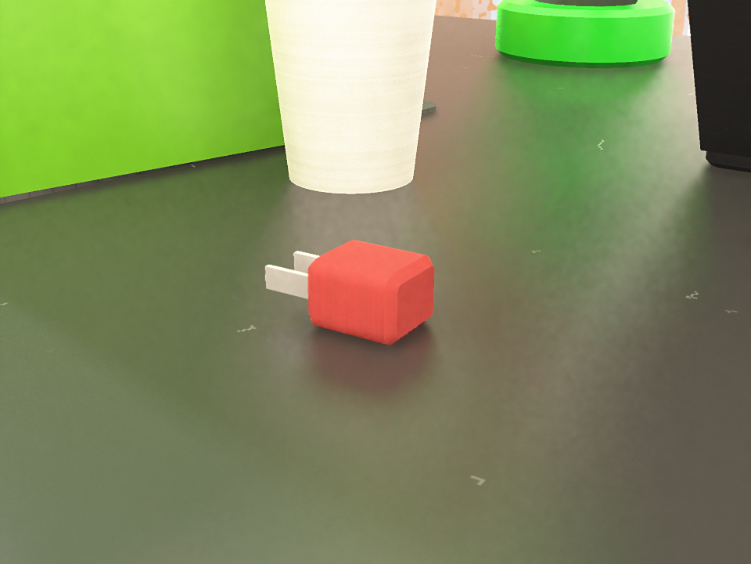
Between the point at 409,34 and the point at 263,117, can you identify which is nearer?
the point at 409,34

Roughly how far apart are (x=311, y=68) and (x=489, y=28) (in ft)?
1.571

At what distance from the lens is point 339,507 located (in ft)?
0.614

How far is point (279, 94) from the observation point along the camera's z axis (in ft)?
1.239

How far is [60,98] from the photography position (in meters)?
0.366

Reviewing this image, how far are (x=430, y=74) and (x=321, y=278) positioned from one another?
382mm

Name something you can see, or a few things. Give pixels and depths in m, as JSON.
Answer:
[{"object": "plug", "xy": [361, 289], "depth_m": 0.248}]

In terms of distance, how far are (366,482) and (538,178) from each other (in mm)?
226

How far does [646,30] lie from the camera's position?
0.632 m

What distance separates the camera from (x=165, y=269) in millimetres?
301

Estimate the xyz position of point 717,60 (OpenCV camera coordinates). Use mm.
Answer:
(125, -81, 374)

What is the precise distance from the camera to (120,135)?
38.5cm

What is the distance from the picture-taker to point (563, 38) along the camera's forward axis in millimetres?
630

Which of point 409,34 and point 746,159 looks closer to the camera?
point 409,34

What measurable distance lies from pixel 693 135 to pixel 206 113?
22.0 centimetres

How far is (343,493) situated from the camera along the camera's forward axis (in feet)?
0.628

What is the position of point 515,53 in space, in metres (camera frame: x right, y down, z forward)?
(0.090, -0.146, 0.654)

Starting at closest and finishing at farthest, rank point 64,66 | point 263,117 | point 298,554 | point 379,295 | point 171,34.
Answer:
point 298,554 < point 379,295 < point 64,66 < point 171,34 < point 263,117
